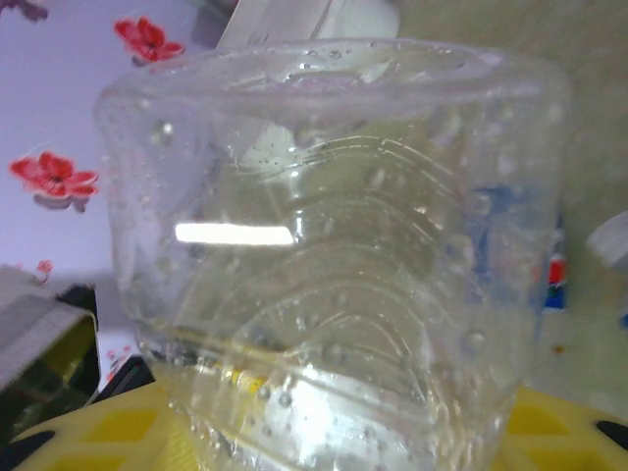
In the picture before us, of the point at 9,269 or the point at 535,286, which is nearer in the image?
the point at 535,286

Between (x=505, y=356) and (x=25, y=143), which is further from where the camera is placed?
(x=25, y=143)

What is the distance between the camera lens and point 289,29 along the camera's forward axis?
1.353ft

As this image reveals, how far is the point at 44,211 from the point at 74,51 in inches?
9.97

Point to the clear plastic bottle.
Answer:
(334,245)

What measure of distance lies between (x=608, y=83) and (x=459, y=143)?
0.105 m

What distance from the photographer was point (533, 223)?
0.896 feet

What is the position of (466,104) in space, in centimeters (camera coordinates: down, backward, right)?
(-10.3, -29.8, 11.8)

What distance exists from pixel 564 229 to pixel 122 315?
0.695 metres

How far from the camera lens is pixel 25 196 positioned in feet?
1.890

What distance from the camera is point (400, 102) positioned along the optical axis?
30.2 cm

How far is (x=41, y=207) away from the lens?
591 mm

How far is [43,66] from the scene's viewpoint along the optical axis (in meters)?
0.566

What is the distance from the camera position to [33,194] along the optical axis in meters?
0.583

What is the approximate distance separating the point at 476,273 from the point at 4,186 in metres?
0.652

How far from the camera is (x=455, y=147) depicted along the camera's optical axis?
0.289 metres

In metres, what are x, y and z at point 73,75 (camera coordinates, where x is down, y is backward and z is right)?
(-0.252, -0.591, -0.381)

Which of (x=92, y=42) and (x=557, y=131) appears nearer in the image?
(x=557, y=131)
